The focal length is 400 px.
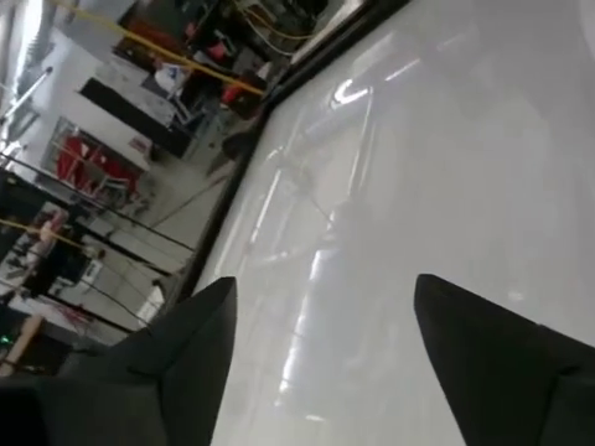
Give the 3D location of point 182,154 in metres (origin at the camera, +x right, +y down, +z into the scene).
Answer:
(-1.458, -0.873, 5.074)

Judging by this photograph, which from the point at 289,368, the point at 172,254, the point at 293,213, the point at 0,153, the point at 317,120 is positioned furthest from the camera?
the point at 0,153

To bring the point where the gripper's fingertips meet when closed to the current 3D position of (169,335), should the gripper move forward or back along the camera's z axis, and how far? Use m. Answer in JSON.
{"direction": "back", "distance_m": 0.040}

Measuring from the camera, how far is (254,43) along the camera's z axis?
15.737 ft

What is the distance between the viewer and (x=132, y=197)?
4802 millimetres

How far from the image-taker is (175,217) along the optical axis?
4533mm

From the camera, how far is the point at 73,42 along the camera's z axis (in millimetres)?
4491

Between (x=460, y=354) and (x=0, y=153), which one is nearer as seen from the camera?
(x=460, y=354)

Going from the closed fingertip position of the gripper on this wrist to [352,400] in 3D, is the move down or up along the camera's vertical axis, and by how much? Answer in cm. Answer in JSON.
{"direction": "down", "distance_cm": 8.0}

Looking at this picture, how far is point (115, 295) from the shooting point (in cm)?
379.2

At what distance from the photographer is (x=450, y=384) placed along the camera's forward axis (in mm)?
87

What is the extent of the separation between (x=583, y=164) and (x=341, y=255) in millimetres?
164

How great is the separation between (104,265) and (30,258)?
98.3 centimetres

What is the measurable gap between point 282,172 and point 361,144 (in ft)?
0.463

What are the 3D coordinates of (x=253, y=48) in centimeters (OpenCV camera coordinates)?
(-53.2, -209.2, 482.2)

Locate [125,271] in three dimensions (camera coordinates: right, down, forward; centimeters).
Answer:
(-170.7, 48.7, 393.7)

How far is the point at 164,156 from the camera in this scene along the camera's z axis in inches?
195.64

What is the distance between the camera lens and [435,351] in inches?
3.69

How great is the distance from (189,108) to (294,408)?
535.8 cm

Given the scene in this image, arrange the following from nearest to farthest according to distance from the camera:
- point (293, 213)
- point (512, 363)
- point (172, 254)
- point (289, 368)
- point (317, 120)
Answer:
point (512, 363) → point (289, 368) → point (293, 213) → point (317, 120) → point (172, 254)

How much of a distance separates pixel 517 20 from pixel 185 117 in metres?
5.218

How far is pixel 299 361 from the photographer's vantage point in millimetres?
278

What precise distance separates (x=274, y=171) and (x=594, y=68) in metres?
0.355

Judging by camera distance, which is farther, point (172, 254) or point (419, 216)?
point (172, 254)

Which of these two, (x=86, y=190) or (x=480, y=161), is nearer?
(x=480, y=161)

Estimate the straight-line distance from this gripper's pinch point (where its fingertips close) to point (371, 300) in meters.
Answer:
0.157

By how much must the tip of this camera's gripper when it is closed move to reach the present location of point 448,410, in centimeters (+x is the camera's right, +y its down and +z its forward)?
(6.1, 6.5, 7.2)
